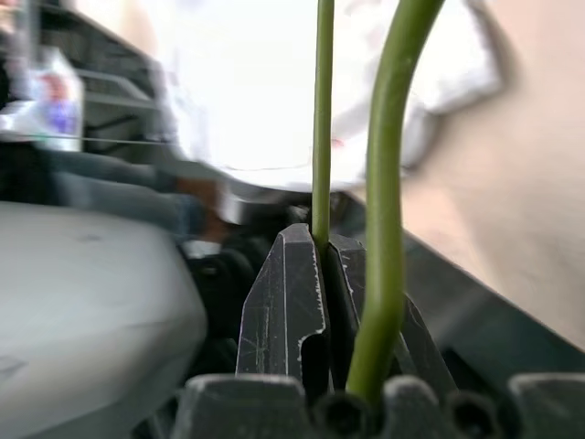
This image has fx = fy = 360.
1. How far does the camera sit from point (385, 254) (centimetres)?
From the lens, point (385, 254) is about 5.2cm away.
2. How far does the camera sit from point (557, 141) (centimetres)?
From the lens, point (557, 141) is about 11.7cm away.
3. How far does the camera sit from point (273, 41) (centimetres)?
From the lens, point (273, 41) is about 21.1cm away.
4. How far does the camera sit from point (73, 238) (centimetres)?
From the lens, point (73, 238) is about 25.0cm away.
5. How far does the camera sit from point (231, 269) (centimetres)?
From the lens, point (231, 269) is about 33.1cm away.
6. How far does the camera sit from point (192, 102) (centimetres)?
From the lens, point (192, 102) is about 29.6cm away.
